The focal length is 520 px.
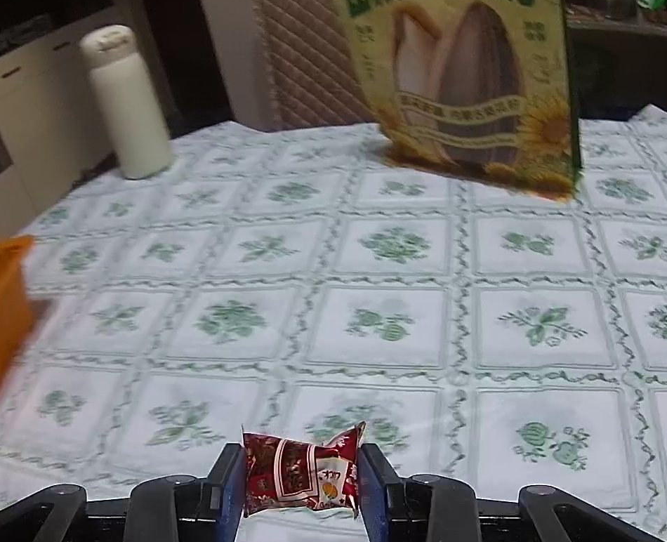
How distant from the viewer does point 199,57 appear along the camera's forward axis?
2.964 m

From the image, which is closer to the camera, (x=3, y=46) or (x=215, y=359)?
(x=215, y=359)

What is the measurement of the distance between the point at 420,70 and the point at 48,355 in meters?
0.374

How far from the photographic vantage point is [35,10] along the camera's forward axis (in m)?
2.166

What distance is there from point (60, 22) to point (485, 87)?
2785 mm

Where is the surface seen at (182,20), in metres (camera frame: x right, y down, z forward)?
(-0.883, -1.543, 2.844)

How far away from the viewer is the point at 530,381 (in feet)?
0.884

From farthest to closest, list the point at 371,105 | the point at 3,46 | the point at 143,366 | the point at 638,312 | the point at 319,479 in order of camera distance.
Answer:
the point at 3,46 > the point at 371,105 > the point at 143,366 > the point at 638,312 > the point at 319,479

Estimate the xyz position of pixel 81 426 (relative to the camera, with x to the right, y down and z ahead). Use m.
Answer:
(-0.159, 0.095, 0.293)

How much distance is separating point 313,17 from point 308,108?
216mm

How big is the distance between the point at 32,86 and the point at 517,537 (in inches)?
104.78

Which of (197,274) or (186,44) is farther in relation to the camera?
(186,44)

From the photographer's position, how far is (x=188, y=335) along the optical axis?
34.7 centimetres

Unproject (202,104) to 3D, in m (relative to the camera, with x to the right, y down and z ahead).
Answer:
(-0.815, -1.074, 3.170)

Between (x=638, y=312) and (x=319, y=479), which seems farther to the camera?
(x=638, y=312)

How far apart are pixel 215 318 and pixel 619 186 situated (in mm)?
361

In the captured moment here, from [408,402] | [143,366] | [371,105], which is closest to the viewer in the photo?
[408,402]

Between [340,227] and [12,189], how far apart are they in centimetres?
219.2

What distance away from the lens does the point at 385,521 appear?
9.2 cm

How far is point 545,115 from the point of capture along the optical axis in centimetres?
37.7

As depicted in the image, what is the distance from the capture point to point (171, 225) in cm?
48.0

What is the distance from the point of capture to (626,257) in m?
0.341

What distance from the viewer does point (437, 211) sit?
42.2 centimetres
